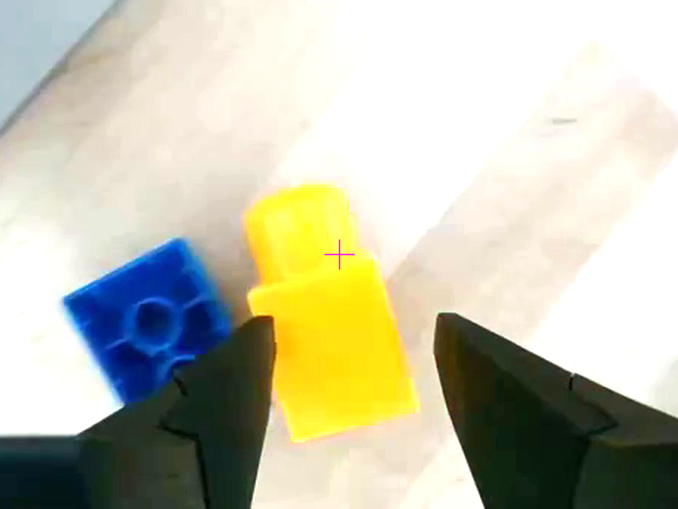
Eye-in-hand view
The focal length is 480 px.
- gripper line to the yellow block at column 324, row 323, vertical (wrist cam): 2 mm up.
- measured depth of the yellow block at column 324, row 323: 108 mm.
